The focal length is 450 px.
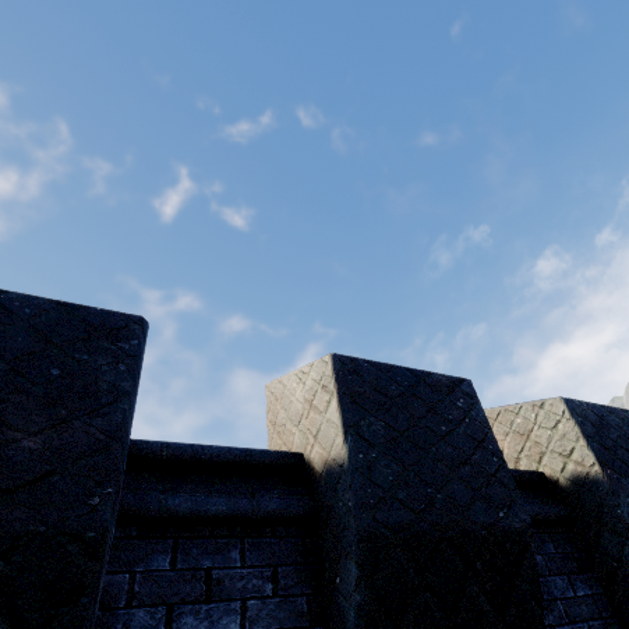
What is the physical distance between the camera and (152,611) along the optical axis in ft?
7.35

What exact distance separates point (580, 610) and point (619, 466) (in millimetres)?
1221

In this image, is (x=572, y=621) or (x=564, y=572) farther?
(x=564, y=572)

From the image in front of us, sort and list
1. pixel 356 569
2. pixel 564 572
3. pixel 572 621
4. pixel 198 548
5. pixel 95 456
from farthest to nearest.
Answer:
pixel 564 572 > pixel 572 621 > pixel 198 548 > pixel 356 569 > pixel 95 456

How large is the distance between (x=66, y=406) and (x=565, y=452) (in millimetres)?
3992

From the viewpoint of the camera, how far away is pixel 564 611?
320 cm

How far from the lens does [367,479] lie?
2599 mm

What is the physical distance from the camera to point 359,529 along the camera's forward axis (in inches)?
94.9

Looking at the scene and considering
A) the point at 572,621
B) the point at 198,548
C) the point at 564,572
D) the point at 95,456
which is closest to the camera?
the point at 95,456

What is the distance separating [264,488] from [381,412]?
89 cm

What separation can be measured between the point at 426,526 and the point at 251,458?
3.81 ft

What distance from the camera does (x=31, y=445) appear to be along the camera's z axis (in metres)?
2.00

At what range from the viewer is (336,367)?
10.2ft

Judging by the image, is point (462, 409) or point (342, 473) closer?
point (342, 473)

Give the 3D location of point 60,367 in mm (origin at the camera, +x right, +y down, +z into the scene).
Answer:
(-1226, 263, 2278)

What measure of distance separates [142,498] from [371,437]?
1333 mm

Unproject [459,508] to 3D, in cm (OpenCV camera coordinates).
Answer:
(91, 121, 274)

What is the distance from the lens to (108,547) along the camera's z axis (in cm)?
193

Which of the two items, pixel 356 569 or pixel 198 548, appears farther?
pixel 198 548

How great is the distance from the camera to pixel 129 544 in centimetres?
238

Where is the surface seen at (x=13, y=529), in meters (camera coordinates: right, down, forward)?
(-1.13, 0.82, 1.80)

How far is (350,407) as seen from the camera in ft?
9.52

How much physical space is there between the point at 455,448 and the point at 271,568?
1.40m
